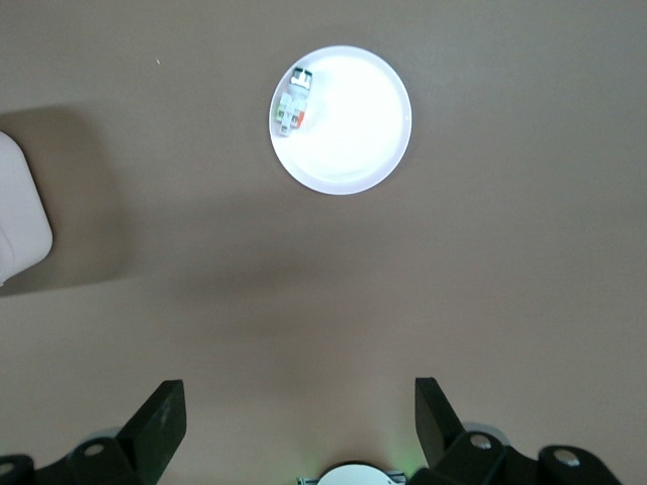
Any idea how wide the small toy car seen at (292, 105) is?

~0.033 metres.

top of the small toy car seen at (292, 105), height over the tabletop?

~0.038 metres.

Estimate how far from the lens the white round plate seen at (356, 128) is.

~0.521 metres.

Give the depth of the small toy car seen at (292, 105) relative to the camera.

~0.482 metres.

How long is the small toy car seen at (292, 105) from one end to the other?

~0.083 metres.

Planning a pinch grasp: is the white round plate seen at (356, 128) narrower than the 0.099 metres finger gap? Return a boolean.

False

